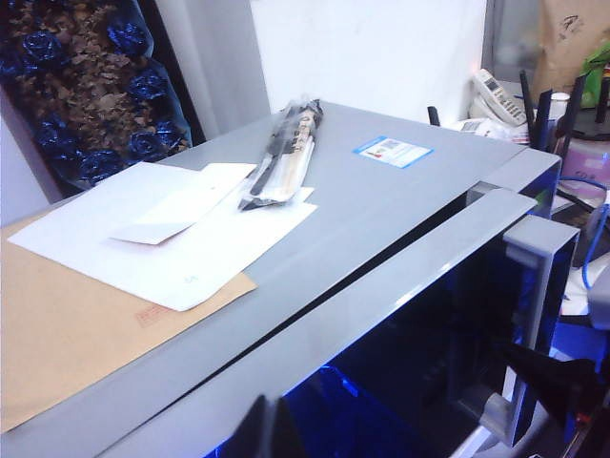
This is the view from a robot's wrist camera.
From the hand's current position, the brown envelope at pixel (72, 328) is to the left.
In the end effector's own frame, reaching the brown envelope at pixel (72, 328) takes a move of 13.5 centimeters left, 9.8 centimeters down and 13.2 centimeters forward.
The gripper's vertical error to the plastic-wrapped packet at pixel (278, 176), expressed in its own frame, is 6.2 centimeters down.
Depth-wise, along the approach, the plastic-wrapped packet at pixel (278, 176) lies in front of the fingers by 28.5 centimeters.
